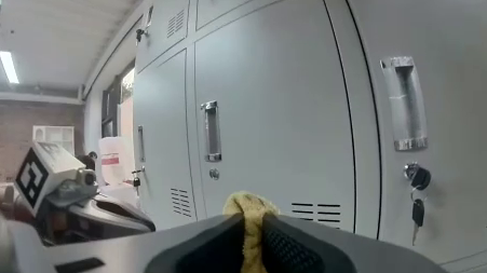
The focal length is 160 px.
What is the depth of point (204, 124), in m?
0.299
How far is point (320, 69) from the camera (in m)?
0.201
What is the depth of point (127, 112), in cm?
211.5
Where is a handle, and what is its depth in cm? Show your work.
Position in the image: (212, 139)
Endpoints: (209, 102), (213, 161)
Size in pixels = sqrt((213 - 209)**2 + (161 - 102)**2) = 59 px
Physical size ~ 11.0 cm
Distance = focal length * physical size / size in pixels = 160 * 11.0 / 59 = 29.8 cm
